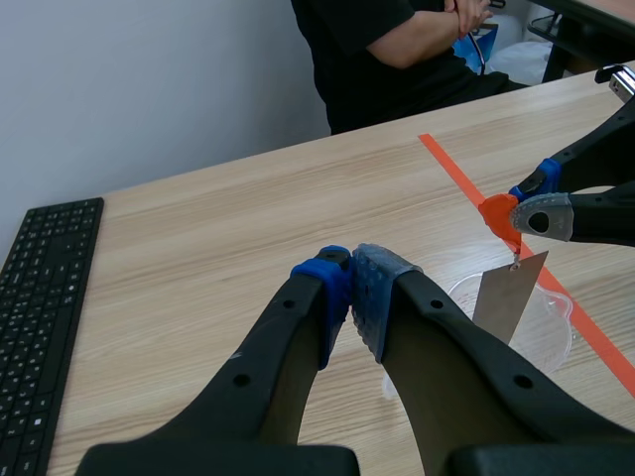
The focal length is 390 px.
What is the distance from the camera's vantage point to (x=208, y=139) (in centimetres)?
89.0

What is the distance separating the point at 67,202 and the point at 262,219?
323 millimetres

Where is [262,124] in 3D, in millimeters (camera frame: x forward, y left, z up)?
(1041, 156, 324)

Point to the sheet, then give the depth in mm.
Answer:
(505, 297), 249 mm

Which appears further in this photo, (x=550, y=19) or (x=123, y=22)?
(x=550, y=19)

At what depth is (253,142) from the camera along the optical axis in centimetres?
102.9

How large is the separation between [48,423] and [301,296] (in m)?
0.42

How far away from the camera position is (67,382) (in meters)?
0.41

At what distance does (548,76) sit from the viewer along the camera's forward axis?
1.46m

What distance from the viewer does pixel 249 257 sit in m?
0.50

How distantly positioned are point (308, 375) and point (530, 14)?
2.76 m

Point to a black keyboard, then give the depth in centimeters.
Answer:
[40,297], 47.2 centimeters

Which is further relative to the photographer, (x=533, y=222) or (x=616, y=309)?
(x=616, y=309)

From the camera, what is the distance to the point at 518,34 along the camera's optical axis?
2.23m

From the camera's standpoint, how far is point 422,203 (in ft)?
1.72

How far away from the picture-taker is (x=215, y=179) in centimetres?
61.9

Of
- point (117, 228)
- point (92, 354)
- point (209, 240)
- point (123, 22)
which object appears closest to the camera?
point (92, 354)

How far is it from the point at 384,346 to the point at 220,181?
1.878ft

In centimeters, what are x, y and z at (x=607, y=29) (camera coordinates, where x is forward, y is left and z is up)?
(88.3, -65.5, 49.5)
